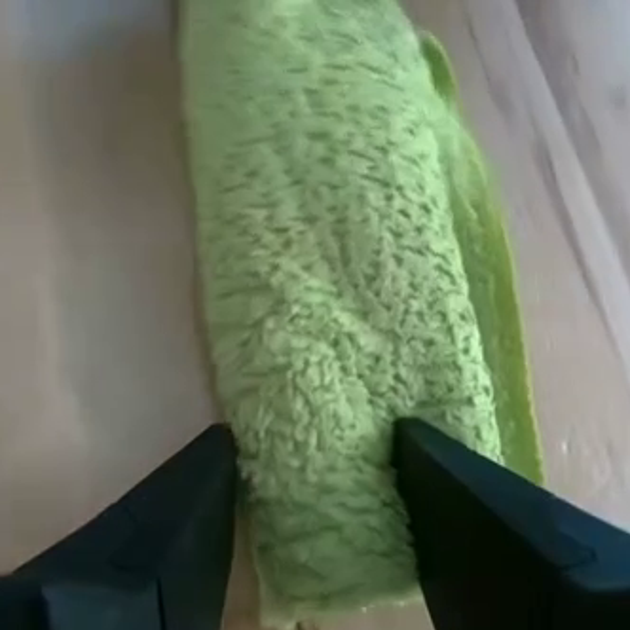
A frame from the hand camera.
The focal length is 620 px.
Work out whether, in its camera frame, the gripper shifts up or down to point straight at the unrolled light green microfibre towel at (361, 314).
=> up
